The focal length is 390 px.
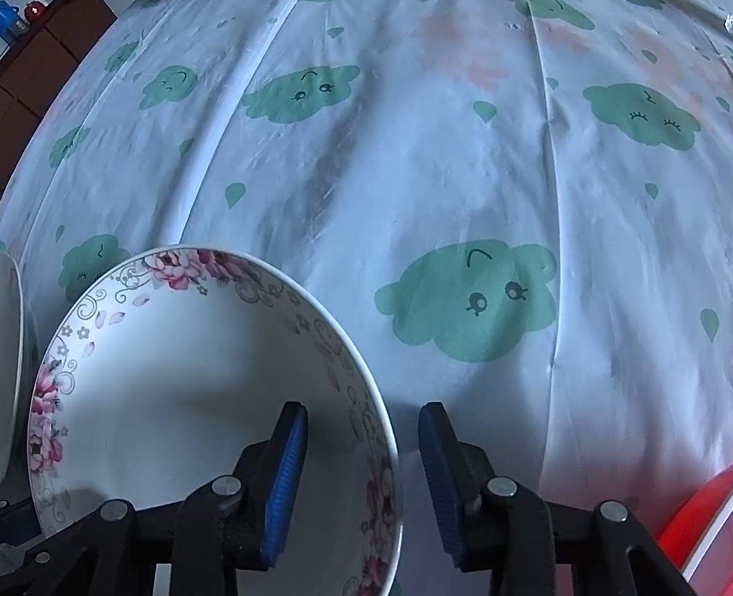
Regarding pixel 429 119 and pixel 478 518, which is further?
pixel 429 119

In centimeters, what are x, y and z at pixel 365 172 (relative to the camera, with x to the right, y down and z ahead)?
(0.0, -5.4, 15.8)

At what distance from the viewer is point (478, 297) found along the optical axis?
0.13 m

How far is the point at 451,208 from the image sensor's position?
145mm

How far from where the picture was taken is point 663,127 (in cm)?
14.0

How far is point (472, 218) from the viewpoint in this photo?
0.467 ft

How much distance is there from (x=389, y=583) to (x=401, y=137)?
0.17 metres

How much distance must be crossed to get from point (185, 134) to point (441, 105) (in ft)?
0.48

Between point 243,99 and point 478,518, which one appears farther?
point 243,99

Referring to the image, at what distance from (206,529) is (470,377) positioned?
0.309 feet

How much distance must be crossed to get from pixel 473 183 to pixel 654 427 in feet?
0.39

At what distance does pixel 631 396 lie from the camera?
0.11m

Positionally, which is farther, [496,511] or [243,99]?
[243,99]

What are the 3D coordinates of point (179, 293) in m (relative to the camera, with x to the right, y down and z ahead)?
(-0.074, -0.002, 0.139)

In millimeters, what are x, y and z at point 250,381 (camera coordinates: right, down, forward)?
(-43, 31, 135)

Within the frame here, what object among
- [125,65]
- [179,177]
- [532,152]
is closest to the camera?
[532,152]

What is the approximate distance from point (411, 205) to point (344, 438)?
9.1 centimetres

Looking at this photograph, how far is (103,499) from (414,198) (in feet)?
0.64

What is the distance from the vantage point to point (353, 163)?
0.16 metres

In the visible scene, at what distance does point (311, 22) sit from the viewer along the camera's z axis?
8.29 inches

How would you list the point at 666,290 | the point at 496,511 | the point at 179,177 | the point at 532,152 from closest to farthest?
1. the point at 496,511
2. the point at 666,290
3. the point at 532,152
4. the point at 179,177

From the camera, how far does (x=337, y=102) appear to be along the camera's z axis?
0.18 m

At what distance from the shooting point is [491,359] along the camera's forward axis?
125 millimetres
